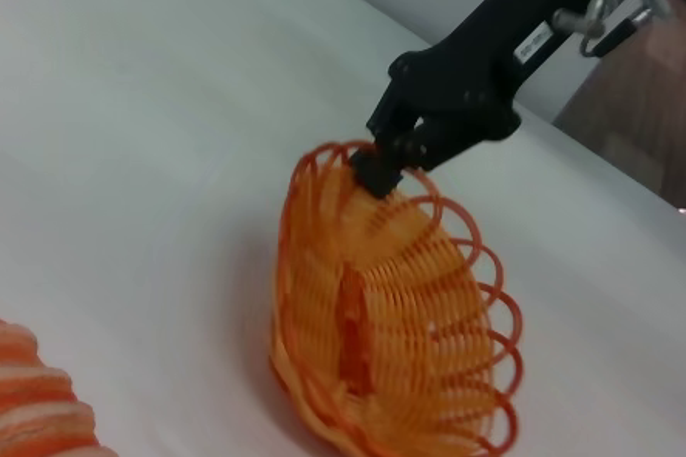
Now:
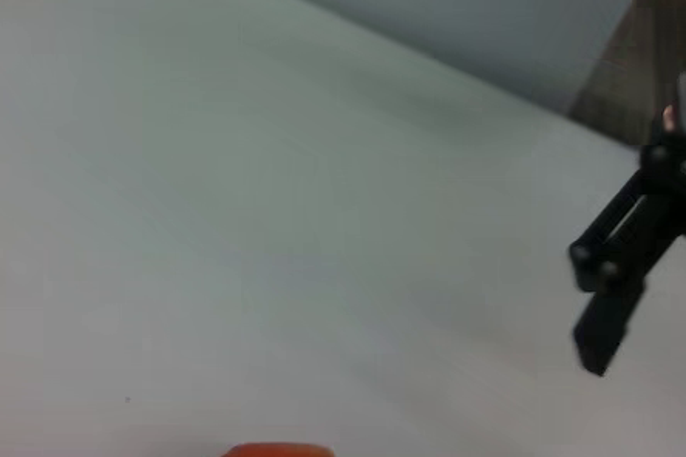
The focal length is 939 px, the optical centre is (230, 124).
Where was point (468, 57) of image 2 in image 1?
hidden
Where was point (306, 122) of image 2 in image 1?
[345, 60]
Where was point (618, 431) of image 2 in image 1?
[536, 280]
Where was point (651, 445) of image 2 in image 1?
[558, 295]
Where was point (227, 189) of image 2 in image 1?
[283, 75]
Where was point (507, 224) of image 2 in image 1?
[483, 158]
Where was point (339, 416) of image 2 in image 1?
hidden
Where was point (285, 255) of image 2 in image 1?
[317, 121]
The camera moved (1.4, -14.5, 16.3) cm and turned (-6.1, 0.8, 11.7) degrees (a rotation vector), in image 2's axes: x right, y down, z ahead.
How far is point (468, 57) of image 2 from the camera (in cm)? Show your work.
Match in image 1: hidden, so can't triangulate
Depth by eye ≈ 71.6 cm
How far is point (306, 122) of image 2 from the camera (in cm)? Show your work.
Match in image 1: (345, 60)
Lens distortion: small
Without the rotation = (345, 60) rotated by (6.1, -0.8, -11.7) degrees = (308, -62)
Shift in y = -62 - 122 = -184 px
Pixels from centre = -62 - 124 = -186 px
Depth = (focal length * move down - pixels from centre * move ahead) / shift = (939 * (-14.5) - (-186) * 16.3) / (-184) = (-13615.5 - (-3031.8)) / (-184) = -10583.7 / (-184) = 57.5 cm
